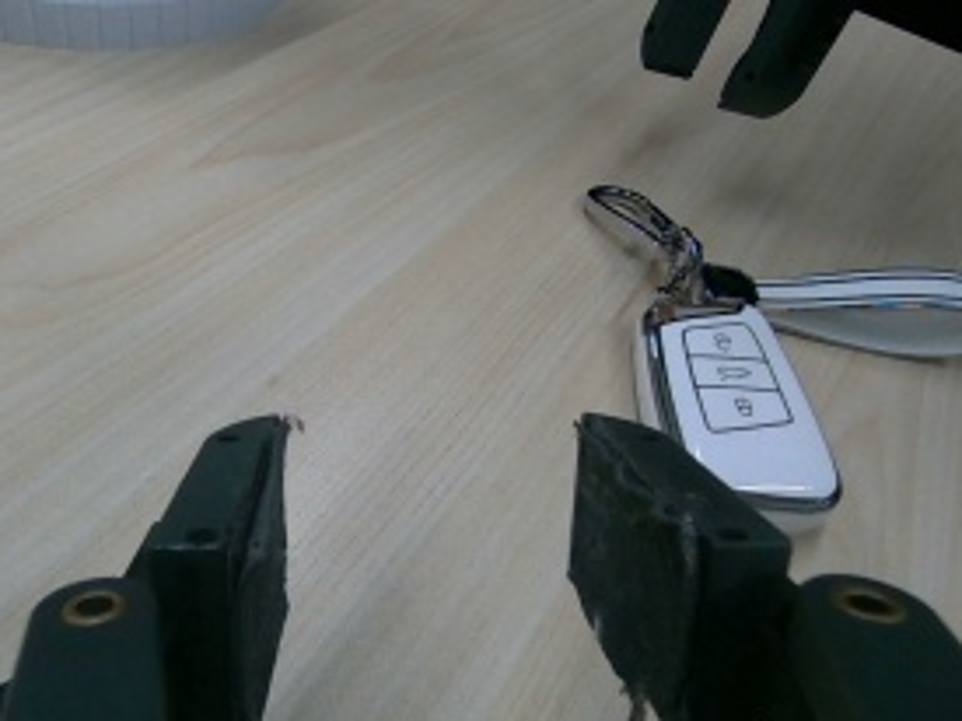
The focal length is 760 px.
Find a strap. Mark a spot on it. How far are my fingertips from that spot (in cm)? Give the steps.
Where the fingertips would meet: pixel (435, 470), depth ≈ 11.4 cm
Strap: pixel (918, 313), depth ≈ 21.5 cm
Forward = object depth - fingertip depth = 21.5 - 11.4 = 10.1 cm
Right of the fingertips ≈ 14.7 cm
Down from the fingertips ≈ -3.8 cm
Total distance = √(forward² + right² + down²) = √(10.1² + 14.7² + (-3.8)²) = 18.2 cm
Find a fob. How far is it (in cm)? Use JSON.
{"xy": [722, 400], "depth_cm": 17.8}
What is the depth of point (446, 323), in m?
0.20
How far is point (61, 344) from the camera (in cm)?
17.6
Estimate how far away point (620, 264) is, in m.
0.23
